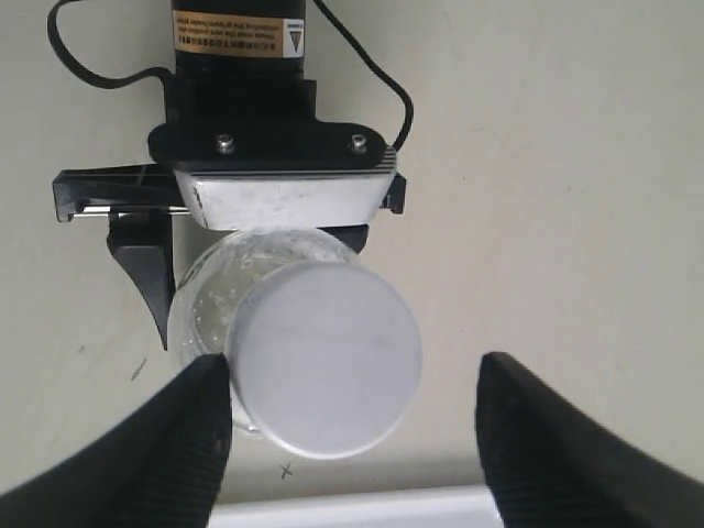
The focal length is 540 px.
lateral and vertical gripper move to the white bottle cap: 0.3 inches to the left, 0.6 inches up
the label side relative to gripper (left/right): Left
gripper advance needed to reach the label: 5.4 inches
